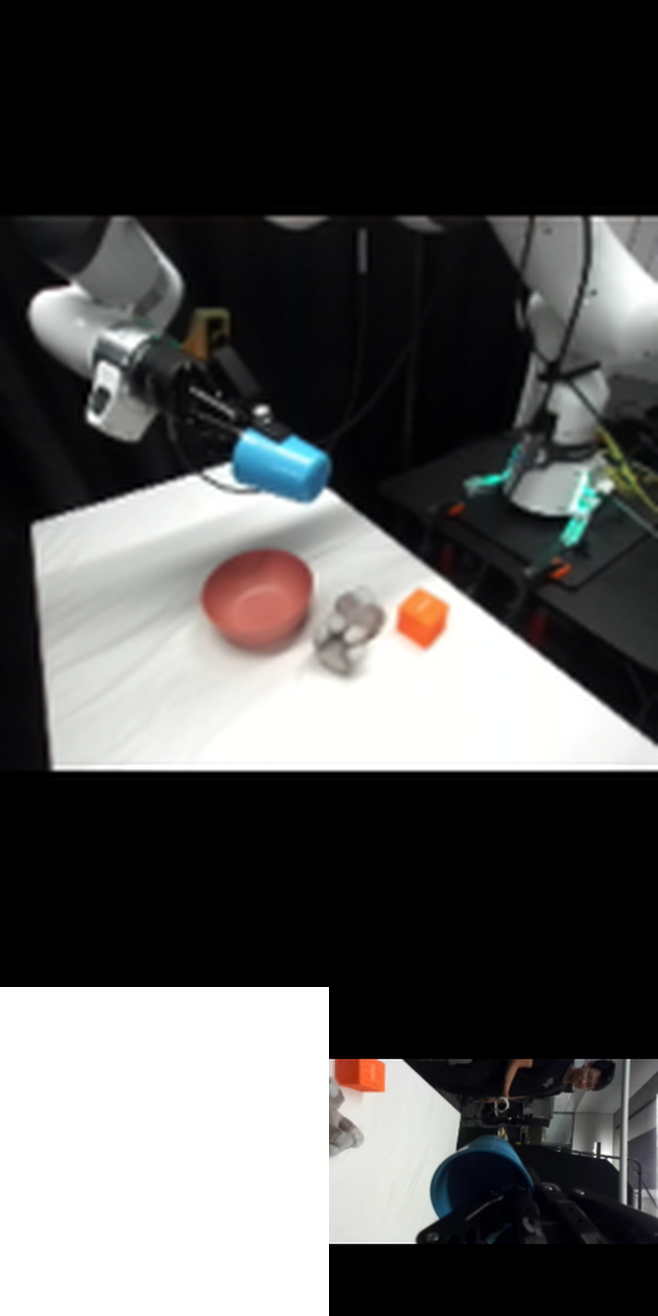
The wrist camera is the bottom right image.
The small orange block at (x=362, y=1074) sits 29.7 centimeters from the camera.
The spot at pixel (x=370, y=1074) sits 31.2 centimeters from the camera.
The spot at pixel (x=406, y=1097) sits 46.8 centimeters from the camera.
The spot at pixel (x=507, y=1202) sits 11.5 centimeters from the camera.
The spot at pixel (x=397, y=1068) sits 43.3 centimeters from the camera.
